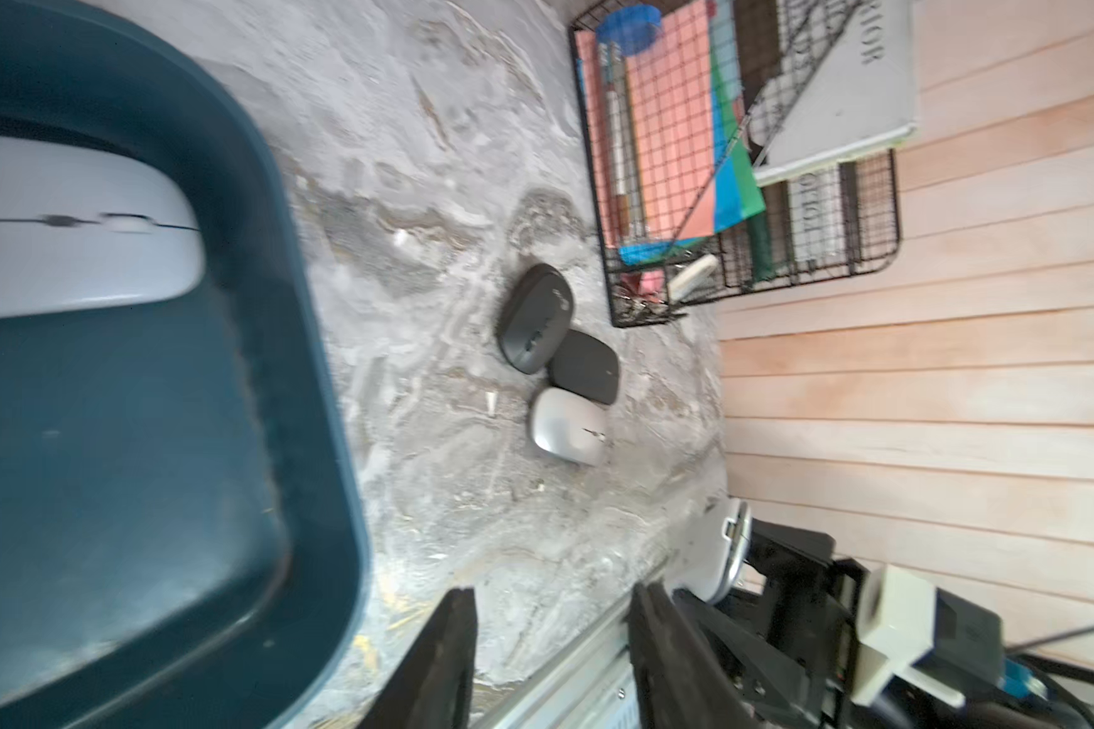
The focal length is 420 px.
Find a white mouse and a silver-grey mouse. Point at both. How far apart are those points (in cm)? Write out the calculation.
White mouse: at (81, 233), depth ≈ 15.6 cm
Silver-grey mouse: at (566, 419), depth ≈ 37.7 cm
Offset in the image plane ≈ 20.8 cm
Depth offset = 37.7 − 15.6 = 22.1 cm
Distance = √(offset in the image plane² + depth offset²) = √(20.8² + 22.1²) = 30.3 cm
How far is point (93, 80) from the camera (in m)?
0.151
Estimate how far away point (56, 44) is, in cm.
13.6
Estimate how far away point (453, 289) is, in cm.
31.4
